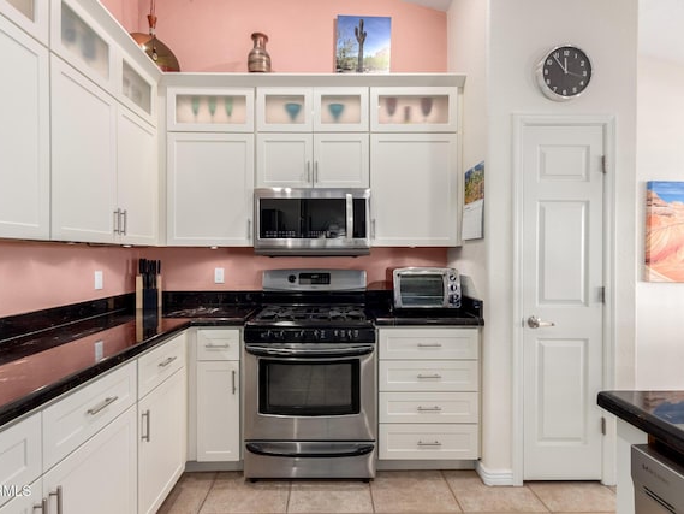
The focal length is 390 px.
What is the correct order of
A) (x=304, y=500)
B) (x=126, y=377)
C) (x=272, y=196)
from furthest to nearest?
(x=272, y=196)
(x=304, y=500)
(x=126, y=377)

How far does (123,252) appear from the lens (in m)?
2.68

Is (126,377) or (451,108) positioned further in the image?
(451,108)

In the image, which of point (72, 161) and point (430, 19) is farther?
point (430, 19)

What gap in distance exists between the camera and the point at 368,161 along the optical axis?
2.72 m

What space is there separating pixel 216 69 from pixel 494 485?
345cm

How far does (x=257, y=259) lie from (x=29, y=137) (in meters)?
1.77

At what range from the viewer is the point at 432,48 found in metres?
3.08

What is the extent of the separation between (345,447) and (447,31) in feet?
10.2

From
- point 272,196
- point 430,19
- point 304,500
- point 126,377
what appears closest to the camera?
point 126,377

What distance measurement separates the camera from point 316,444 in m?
2.28

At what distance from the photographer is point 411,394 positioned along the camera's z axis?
2391 millimetres

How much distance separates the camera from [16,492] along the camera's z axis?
1.00 metres

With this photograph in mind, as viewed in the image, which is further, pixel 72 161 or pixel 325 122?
pixel 325 122

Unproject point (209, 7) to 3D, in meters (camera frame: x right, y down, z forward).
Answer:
(-1.03, -1.93, 2.97)

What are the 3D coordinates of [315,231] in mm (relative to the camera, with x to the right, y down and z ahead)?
(-183, -173, 2628)

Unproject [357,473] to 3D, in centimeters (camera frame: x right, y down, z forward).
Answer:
(9, 128, 229)

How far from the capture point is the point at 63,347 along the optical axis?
61.4 inches

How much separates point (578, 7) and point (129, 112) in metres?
2.71

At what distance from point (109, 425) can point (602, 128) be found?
294cm

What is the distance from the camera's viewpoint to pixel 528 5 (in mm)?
2300

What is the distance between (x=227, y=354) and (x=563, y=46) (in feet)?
8.89

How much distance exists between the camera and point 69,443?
1.22 metres
